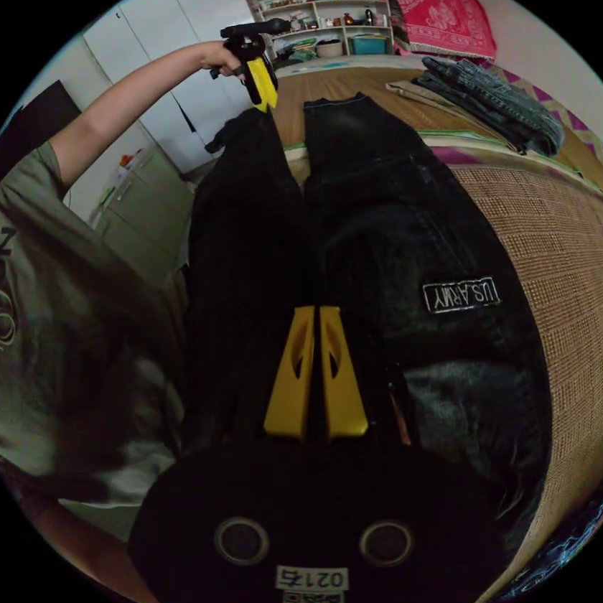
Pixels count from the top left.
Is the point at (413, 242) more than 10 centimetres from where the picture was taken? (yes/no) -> Yes.
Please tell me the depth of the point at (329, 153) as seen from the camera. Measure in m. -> 0.296 metres.
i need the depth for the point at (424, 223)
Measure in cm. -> 20.7 centimetres.
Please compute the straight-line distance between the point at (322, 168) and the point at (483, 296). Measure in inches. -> 11.4 inches.
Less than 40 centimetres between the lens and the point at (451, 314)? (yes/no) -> Yes.
